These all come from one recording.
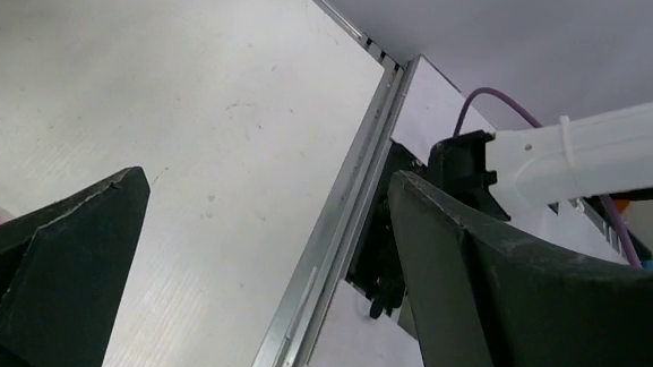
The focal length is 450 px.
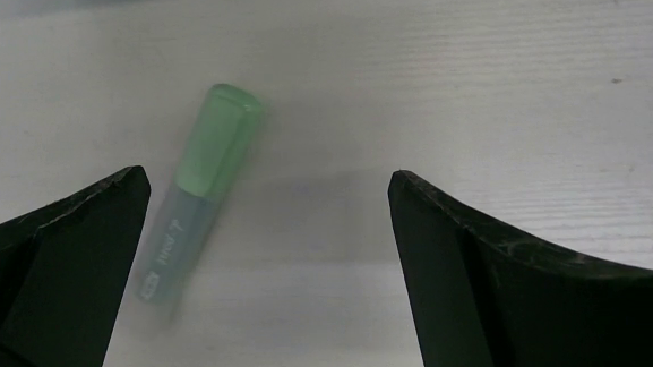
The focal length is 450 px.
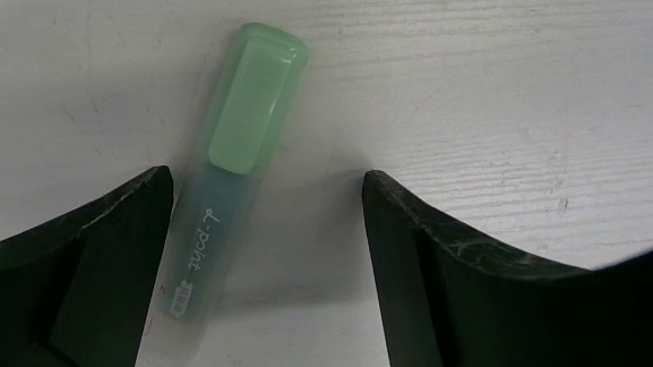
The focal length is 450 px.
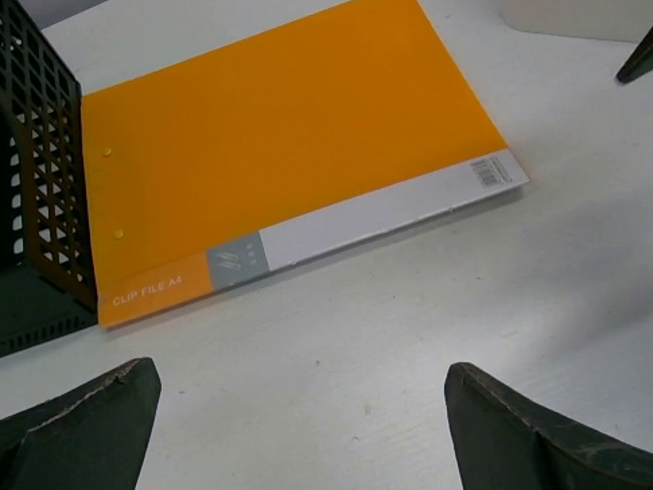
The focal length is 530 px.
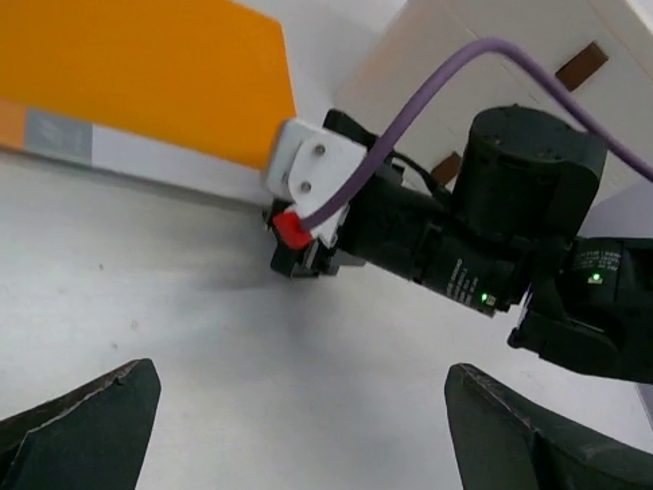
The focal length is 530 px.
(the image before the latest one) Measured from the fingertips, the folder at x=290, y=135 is 31.0 cm away.
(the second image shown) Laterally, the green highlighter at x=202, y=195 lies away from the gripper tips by 2.8 cm to the left.
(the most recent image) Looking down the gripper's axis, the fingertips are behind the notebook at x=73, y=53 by 29.0 cm.
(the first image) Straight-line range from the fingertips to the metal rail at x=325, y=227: 32.8 cm.
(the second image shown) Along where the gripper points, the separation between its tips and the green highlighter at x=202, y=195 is 1.4 cm.
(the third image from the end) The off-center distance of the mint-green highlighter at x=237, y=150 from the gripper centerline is 0.9 cm to the left.
